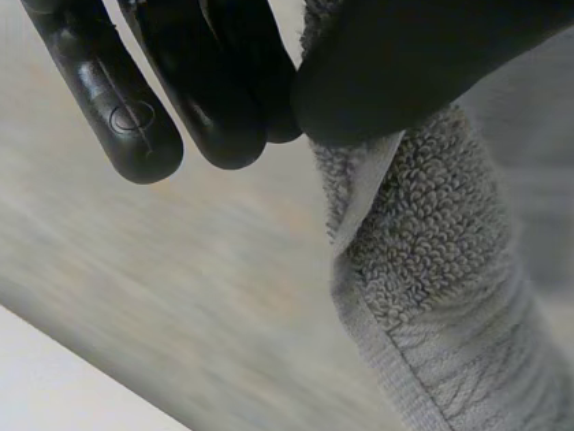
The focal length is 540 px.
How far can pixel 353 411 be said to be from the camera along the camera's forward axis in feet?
1.980

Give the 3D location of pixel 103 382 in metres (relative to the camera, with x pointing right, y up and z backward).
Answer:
(-0.210, -0.190, -0.628)

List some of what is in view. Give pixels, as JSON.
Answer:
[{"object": "towel", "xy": [440, 240]}]

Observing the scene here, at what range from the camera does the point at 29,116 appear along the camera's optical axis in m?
0.627

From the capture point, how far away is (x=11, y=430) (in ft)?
2.022

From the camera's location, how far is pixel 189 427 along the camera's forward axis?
2.042 feet

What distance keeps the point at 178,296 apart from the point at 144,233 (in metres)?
0.082

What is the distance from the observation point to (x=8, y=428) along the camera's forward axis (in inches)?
24.27

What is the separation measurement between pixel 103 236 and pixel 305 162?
9.84 inches

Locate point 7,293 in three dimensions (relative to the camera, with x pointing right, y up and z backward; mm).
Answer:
(-332, -92, -644)

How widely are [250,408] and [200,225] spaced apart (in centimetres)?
21.2

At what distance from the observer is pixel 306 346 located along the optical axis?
606 millimetres

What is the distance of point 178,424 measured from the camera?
62.3 centimetres

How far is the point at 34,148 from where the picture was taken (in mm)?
629

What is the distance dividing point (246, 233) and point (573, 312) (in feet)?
1.181
